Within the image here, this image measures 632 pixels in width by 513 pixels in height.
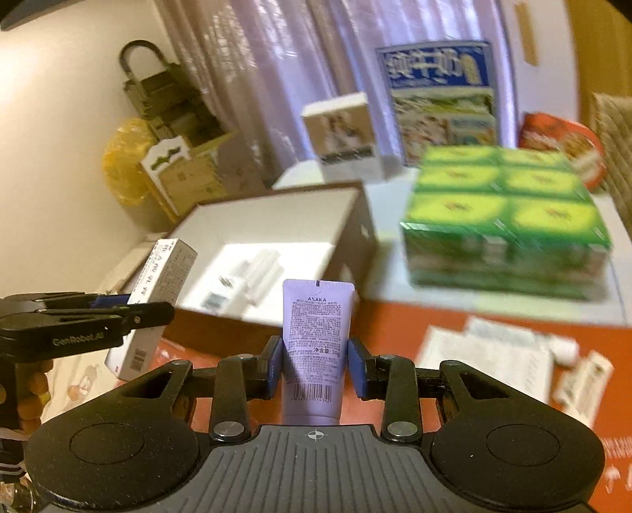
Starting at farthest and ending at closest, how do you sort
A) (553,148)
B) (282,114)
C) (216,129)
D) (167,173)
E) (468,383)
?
(216,129)
(282,114)
(167,173)
(553,148)
(468,383)

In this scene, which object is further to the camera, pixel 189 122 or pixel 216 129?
pixel 216 129

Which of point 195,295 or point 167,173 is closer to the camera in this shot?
point 195,295

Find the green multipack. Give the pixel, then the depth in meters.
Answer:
(505, 220), 0.281 meters

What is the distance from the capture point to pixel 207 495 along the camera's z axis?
37 mm

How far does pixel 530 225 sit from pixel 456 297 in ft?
0.436

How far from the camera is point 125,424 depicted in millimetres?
50

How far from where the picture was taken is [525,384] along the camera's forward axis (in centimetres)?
20.9

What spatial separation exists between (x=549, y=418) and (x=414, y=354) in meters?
0.280

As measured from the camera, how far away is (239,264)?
544 mm

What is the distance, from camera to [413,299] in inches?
14.61

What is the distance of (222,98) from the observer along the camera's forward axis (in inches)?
64.81

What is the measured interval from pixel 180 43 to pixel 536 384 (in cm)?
230.9

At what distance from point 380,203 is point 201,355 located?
42.1 cm

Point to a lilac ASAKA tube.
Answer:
[316,327]

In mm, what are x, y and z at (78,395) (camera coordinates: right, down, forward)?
(-933, 484, 806)

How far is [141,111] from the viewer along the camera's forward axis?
4.532 feet

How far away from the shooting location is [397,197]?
552mm

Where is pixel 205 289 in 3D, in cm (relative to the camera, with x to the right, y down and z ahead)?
(-20.7, 3.2, 52.7)
